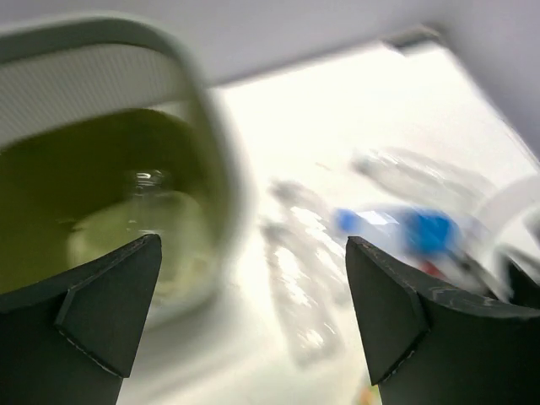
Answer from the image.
the bin at pixel (215,136) left-right relation to gripper: Left.
the bin at pixel (215,136) distance along gripper axis: 13 centimetres.
